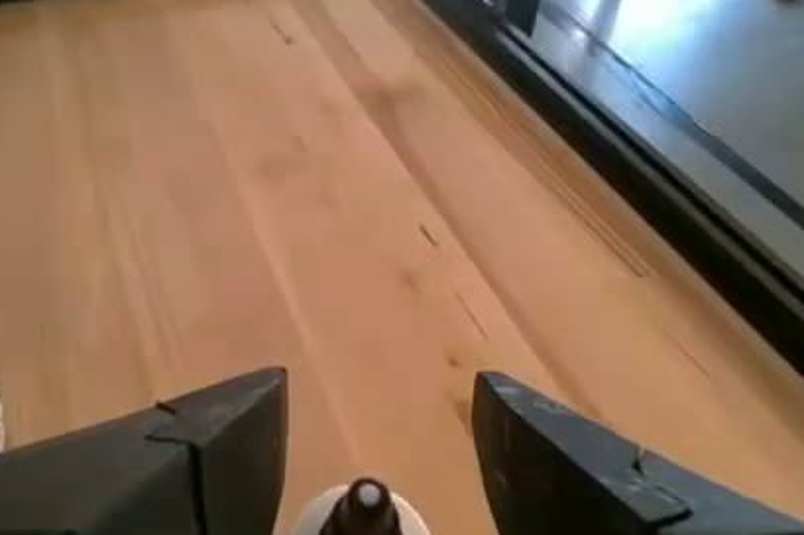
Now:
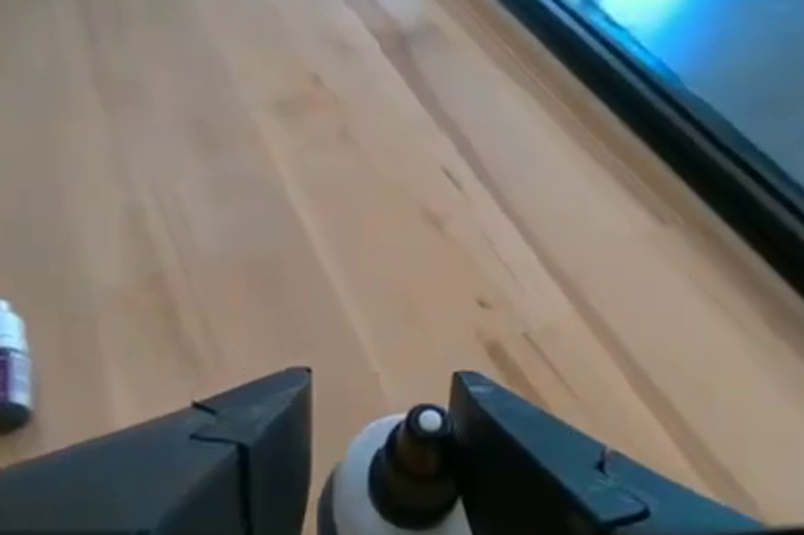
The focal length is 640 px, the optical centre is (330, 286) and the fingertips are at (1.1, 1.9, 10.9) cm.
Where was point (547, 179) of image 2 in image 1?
[522, 235]
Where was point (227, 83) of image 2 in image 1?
[211, 145]
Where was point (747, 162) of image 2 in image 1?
[716, 213]
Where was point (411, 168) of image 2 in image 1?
[388, 226]
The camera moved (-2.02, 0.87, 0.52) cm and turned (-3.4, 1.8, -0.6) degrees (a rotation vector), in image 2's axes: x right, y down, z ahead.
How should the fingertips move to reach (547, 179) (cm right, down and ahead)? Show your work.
Same point in image 1: (522, 235)
Lens distortion: small
Corrected for the turn = (522, 235) rotated by (3.4, -1.8, 0.6) degrees = (502, 199)
Parallax in x = 502 - 547 = -45 px
Pixels from centre = 502 - 330 = 172 px
Depth = (focal length * move right - pixels from centre * move ahead) / parallax = (640 * (-2.02) - 172 * 0.52) / (-45) = (-1292.8 - 89.44) / (-45) = -1382.24 / (-45) = 30.7 cm
Right of the camera = (x - centre x) * depth / focal length = (547 - 330) * 30.7 / 640 = 10.4 cm
Down from the camera = (y - centre y) * depth / focal length = (179 - 286) * 30.7 / 640 = -5.1 cm
From the fingertips = (right, down, depth) - fingertips = (10.4, -5.1, 30.7) - (1.1, 1.9, 10.9) = (9.3, -7.0, 19.8) cm
If I closed now, would that point be between the fingertips? no
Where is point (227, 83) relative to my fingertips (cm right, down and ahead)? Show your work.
Same point in image 1: (211, 145)
Lens distortion: small
Corrected for the turn = (211, 145) rotated by (3.4, -1.8, 0.6) degrees = (190, 102)
Parallax in x = 190 - 227 = -37 px
Pixels from centre = 190 - 330 = -140 px
Depth = (focal length * move right - pixels from centre * move ahead) / parallax = (640 * (-2.02) - (-140) * 0.52) / (-37) = (-1292.8 - (-72.8)) / (-37) = -1220 / (-37) = 33.0 cm
Right of the camera = (x - centre x) * depth / focal length = (227 - 330) * 33.0 / 640 = -5.3 cm
Down from the camera = (y - centre y) * depth / focal length = (83 - 286) * 33.0 / 640 = -10.5 cm
From the fingertips = (right, down, depth) - fingertips = (-5.3, -10.5, 33.0) - (1.1, 1.9, 10.9) = (-6.4, -12.4, 22.1) cm
If I closed now, would that point be between the fingertips? no
